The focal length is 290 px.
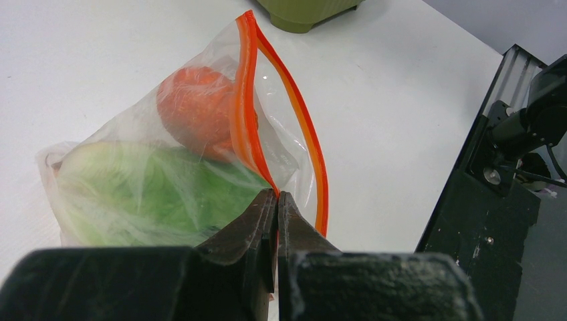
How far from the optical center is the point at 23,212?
0.282 meters

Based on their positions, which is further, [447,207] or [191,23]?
[191,23]

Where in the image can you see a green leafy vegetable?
[154, 194]

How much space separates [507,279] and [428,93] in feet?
0.998

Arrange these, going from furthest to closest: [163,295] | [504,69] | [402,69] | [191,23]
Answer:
1. [504,69]
2. [402,69]
3. [191,23]
4. [163,295]

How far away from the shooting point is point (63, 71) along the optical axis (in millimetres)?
357

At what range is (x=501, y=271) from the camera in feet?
1.241

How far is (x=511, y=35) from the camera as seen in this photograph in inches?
24.45

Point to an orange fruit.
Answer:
(194, 110)

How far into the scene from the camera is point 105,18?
1.339ft

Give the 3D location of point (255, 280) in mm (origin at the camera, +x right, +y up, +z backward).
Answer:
(-8, -29, -73)

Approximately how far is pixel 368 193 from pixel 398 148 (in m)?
0.096

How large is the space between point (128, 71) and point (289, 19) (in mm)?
249

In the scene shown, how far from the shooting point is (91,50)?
379 mm

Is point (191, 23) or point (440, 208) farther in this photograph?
point (191, 23)

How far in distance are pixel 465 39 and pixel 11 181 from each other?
78.1 cm

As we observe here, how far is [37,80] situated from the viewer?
344mm

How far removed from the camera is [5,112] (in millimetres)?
320

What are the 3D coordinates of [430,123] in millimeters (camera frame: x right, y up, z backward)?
(235, 67, -472)

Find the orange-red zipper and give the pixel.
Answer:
(244, 100)
